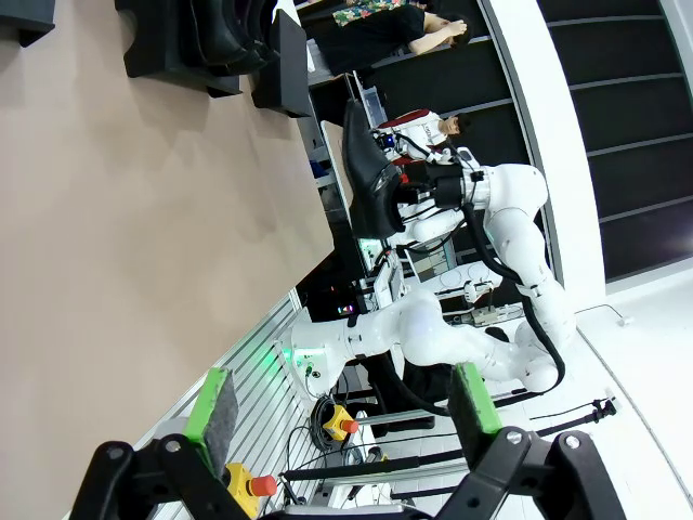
Need the farther of point [87, 128] and point [357, 264] from the camera.
Answer: The more distant is point [357, 264].
Need the farther of point [657, 114] and point [225, 186] from the camera.
Answer: The more distant is point [657, 114].
Need the farther of point [227, 298] and point [579, 59] from the camera.
Answer: The more distant is point [579, 59].
Find the depth of point [663, 127].
Answer: It's 3.2 m away.
how far is it point [87, 128] to point [357, 264]
Answer: Close to 1.7 m.
